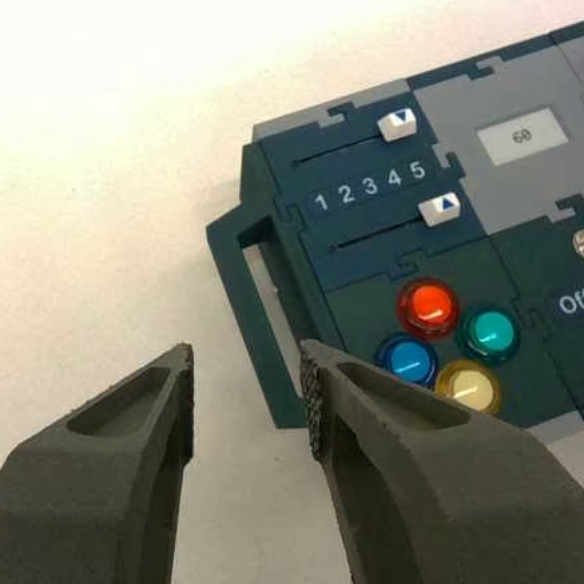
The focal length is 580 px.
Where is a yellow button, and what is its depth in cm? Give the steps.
Location: (468, 388)
Opposite edges: (440, 369), (498, 395)
Apparent size = √((498 - 440)² + (395 - 369)²) = 64 px
True size ≈ 3.0 cm
Depth = focal length · true size / apparent size = 580 · 3.0 / 64 = 27.2 cm
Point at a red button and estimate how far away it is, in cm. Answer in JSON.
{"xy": [429, 305], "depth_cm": 30.0}
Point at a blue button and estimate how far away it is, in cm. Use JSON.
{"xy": [408, 361], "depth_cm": 29.2}
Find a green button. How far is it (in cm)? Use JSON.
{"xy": [491, 333], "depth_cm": 29.5}
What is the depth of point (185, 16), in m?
0.475
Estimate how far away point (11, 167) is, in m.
0.439
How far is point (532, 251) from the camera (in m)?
0.317
